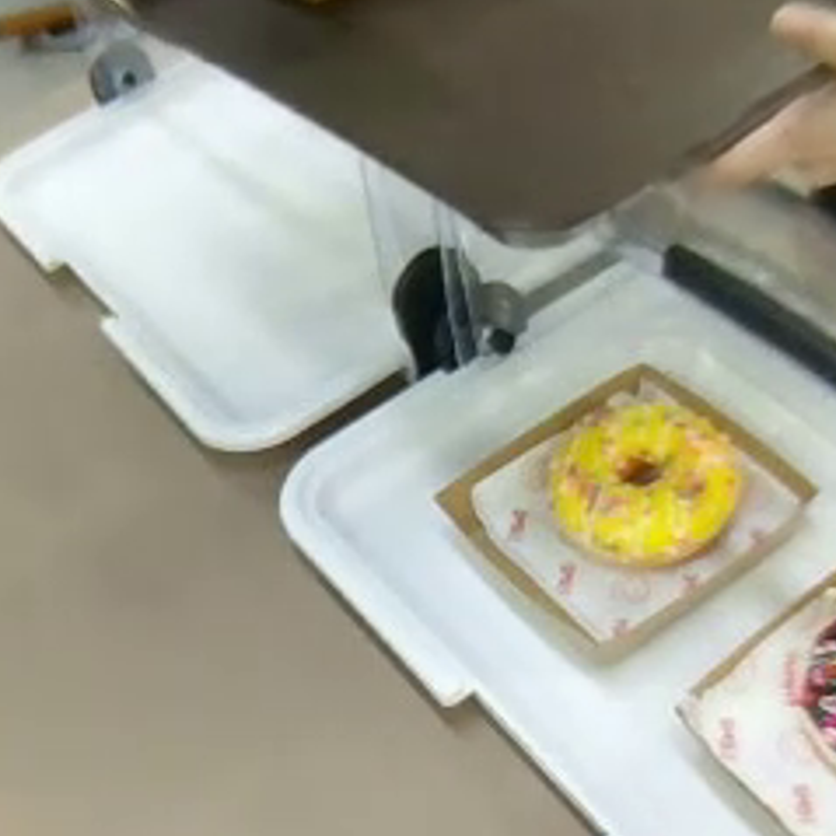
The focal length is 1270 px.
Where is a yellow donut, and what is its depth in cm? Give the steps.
Position in the image: (645, 477)
Edge pixels: (550, 484), (739, 484)
Apparent size = 739 - 550 = 189 px
Physical size ≈ 9.4 cm
Depth = focal length · physical size / apparent size = 1270 · 9.4 / 189 = 63.2 cm
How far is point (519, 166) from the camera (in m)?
0.482
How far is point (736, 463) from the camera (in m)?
0.595
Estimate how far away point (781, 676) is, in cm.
51.7
